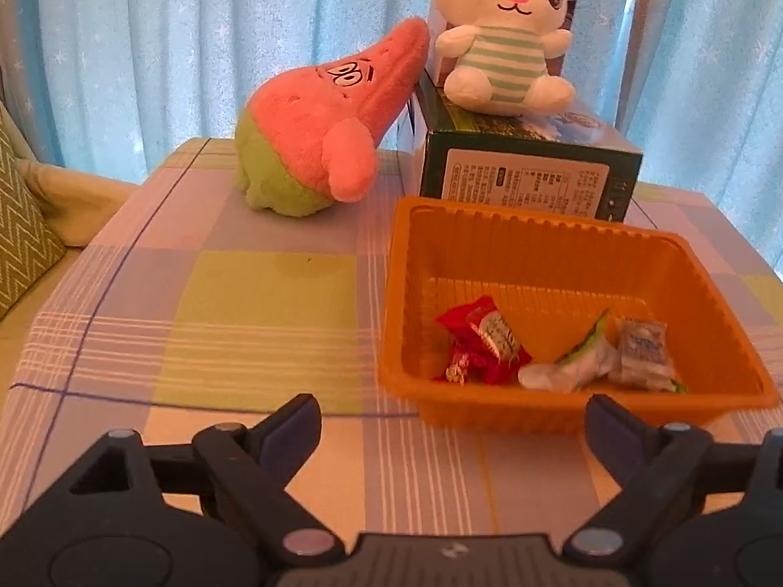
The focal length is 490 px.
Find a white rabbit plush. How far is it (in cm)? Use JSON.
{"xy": [501, 0], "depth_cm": 35.6}
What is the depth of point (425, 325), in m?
0.382
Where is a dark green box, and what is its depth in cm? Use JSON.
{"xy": [567, 164], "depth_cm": 41.7}
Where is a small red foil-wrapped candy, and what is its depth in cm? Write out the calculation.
Location: (487, 352)
Opposite edges: (447, 366), (507, 325)
Apparent span = sqrt((507 - 447)**2 + (366 - 325)**2) = 73 px
Real span ~ 5.0 cm
Depth = focal length * real span / apparent span = 490 * 5.0 / 73 = 33.6 cm
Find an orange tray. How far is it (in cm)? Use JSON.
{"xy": [550, 271], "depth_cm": 43.4}
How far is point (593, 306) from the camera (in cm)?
43.3
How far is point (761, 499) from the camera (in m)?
0.062
